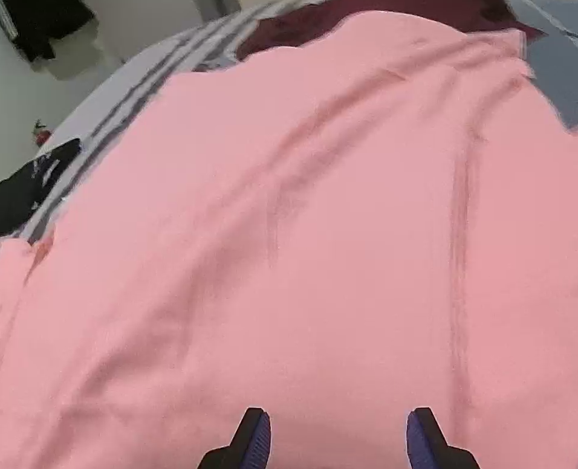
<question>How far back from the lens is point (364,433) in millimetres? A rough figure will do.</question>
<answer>154mm</answer>
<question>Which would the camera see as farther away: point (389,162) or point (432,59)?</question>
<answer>point (432,59)</answer>
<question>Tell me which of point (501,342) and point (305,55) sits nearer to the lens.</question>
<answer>point (501,342)</answer>
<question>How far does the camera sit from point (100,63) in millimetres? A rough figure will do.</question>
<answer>2285mm</answer>
